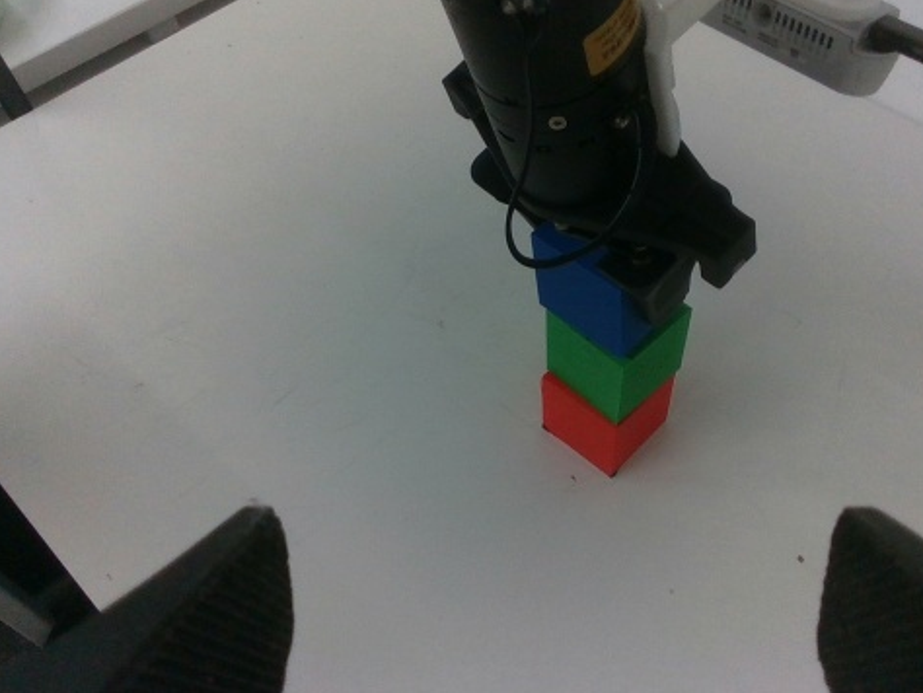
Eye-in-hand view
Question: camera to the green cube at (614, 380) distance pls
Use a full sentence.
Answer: From the lens, the green cube at (614, 380) is about 40.9 centimeters away.

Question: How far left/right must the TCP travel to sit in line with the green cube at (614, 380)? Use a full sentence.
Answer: Centering the tool tip on the green cube at (614, 380) calls for a sideways translation of 4.3 centimeters to the right.

